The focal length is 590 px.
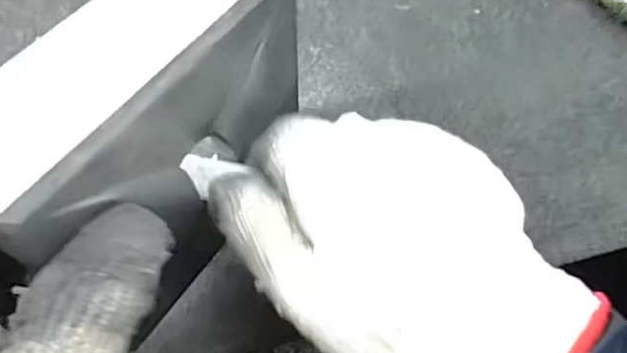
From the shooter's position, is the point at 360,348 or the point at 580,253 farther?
the point at 580,253

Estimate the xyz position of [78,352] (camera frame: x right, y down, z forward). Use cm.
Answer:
(-6.5, 5.0, 18.4)

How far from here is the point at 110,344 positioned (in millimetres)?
190

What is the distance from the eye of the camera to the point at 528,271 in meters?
0.217

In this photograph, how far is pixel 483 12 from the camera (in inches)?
12.19

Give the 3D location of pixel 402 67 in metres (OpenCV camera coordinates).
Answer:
(0.050, -0.059, 0.319)

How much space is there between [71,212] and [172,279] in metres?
0.103

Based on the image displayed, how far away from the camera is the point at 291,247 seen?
211 mm

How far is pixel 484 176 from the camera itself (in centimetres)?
23.3

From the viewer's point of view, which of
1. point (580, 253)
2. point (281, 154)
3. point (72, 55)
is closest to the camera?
point (72, 55)

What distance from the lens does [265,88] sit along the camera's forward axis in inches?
9.49

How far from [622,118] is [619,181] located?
0.108 ft

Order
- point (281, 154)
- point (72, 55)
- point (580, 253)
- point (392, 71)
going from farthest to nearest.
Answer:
1. point (392, 71)
2. point (580, 253)
3. point (281, 154)
4. point (72, 55)

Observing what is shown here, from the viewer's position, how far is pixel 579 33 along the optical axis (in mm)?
295

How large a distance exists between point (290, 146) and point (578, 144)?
163mm

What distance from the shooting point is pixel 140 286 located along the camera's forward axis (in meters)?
0.191

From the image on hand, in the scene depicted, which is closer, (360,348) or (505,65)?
(360,348)

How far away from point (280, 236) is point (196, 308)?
0.140 meters

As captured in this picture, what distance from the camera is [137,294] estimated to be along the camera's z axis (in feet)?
0.628

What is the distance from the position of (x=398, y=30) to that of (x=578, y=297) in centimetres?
17.5

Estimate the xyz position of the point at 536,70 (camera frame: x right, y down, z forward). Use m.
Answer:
(0.118, -0.056, 0.299)

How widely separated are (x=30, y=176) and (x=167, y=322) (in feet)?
0.589

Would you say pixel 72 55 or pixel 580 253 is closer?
pixel 72 55
